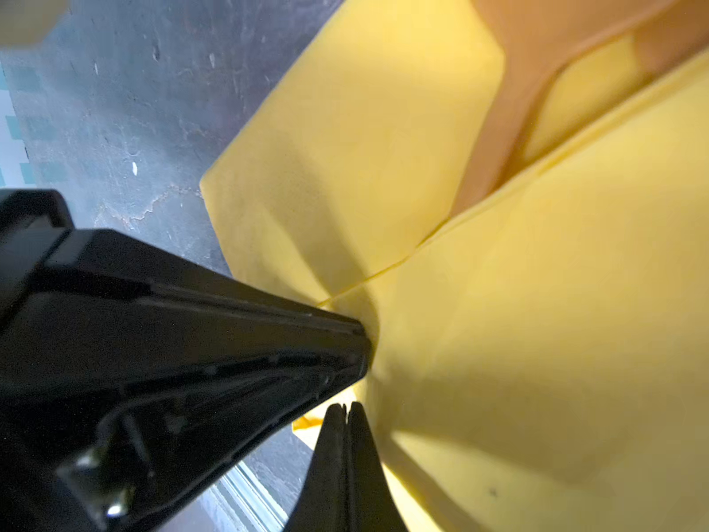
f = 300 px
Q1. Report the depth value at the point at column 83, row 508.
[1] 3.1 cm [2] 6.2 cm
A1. [2]

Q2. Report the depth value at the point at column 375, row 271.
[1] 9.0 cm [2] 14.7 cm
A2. [1]

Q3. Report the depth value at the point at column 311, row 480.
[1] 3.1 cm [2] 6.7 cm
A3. [2]

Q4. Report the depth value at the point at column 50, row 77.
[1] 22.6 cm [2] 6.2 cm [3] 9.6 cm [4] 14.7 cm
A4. [1]

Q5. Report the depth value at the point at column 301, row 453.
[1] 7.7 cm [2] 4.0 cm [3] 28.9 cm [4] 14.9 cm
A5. [4]

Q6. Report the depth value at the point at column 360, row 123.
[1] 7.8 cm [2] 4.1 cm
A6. [1]

